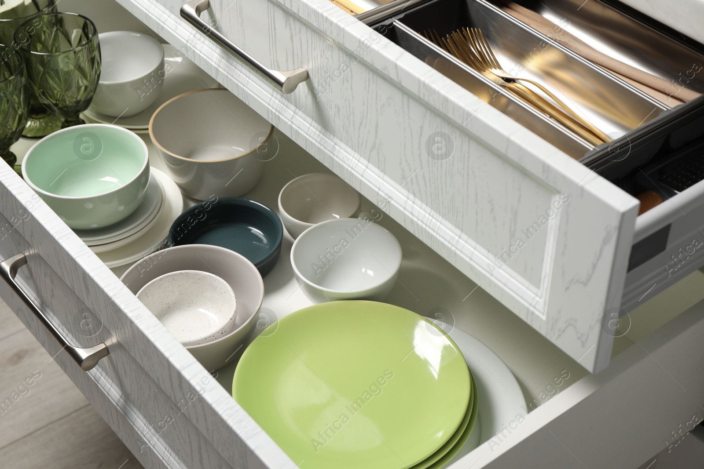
Of the white plate seen at (x=488, y=390) and the mint green bowl seen at (x=89, y=173), the one farther from the camera is the mint green bowl.
Measured from the camera, the green drinking glass seen at (x=61, y=62) is 117.3 centimetres away.
The distance from the camera to the beige rimmed bowl seen at (x=211, y=143) is 129.7 centimetres.
Between the beige rimmed bowl seen at (x=211, y=143) and the mint green bowl seen at (x=89, y=173), the distance is 15.5 centimetres.
Measured in 3D, the distance from the gold fork seen at (x=508, y=82) to the green drinking glass seen at (x=61, y=62) is 50.3 centimetres.
Ranking the spot at pixel (x=703, y=145) and the ceramic bowl seen at (x=226, y=272) by depth, the farther comes out as the ceramic bowl seen at (x=226, y=272).
Between the gold fork seen at (x=508, y=82) and the spot at pixel (x=559, y=230), the lens is nearest to the spot at pixel (x=559, y=230).
Along the camera's viewing axis, the spot at pixel (x=176, y=71) is 138.3 centimetres out.
